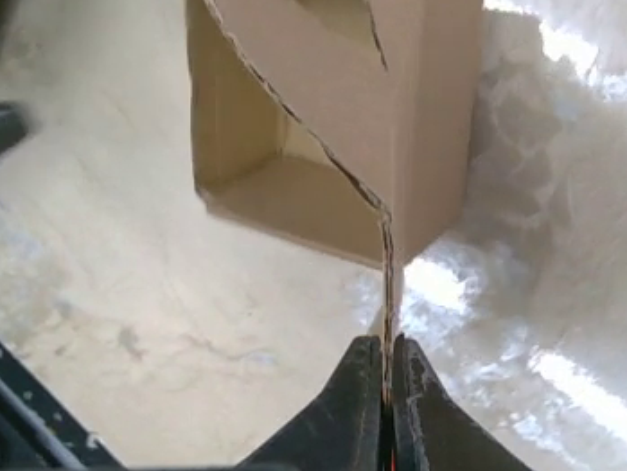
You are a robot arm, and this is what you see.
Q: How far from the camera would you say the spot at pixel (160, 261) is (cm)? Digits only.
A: 41.8
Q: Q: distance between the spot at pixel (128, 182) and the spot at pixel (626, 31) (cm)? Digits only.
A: 28.2
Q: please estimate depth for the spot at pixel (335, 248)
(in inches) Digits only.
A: 11.5
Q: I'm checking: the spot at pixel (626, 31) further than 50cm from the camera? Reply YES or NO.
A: NO
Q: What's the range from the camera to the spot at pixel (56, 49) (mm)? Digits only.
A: 453
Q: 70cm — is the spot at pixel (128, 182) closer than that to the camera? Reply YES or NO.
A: YES
